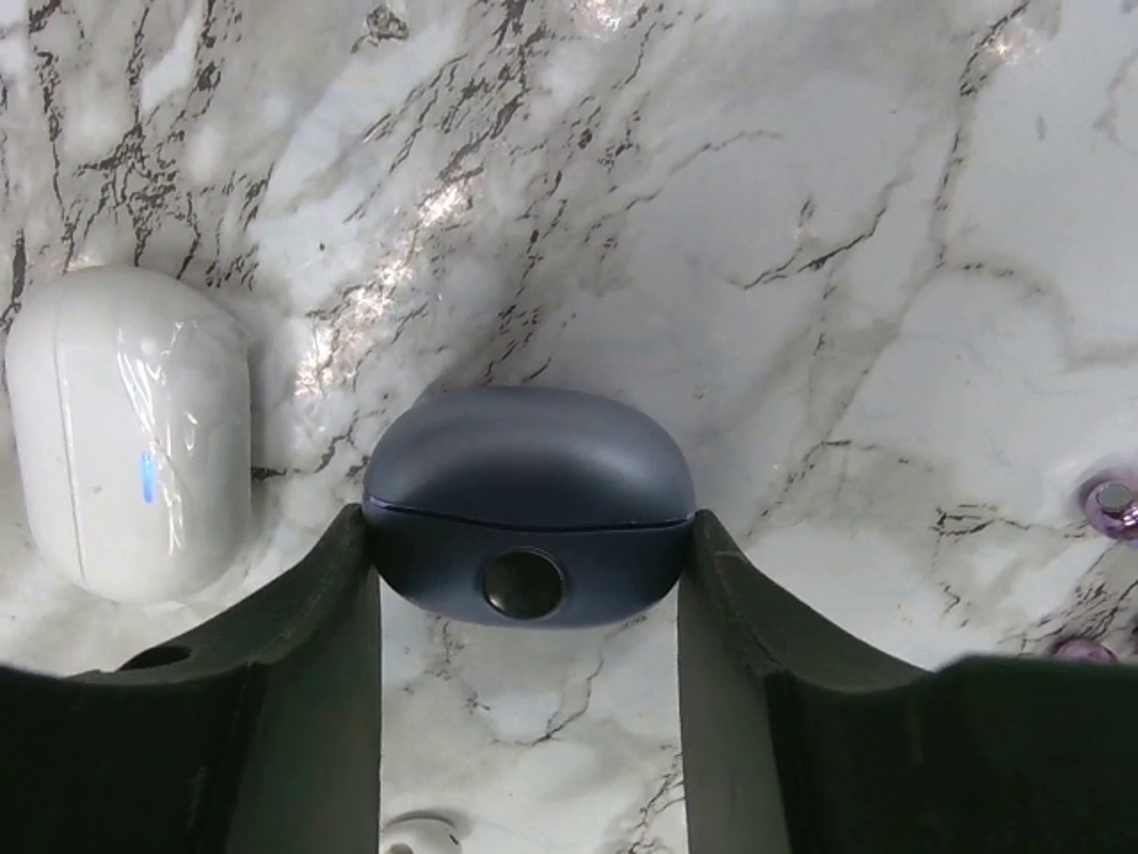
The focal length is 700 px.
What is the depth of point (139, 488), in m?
0.125
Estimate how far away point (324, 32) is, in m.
0.118
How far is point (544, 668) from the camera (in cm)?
16.9
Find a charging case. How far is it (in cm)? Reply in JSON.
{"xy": [128, 365], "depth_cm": 11.6}
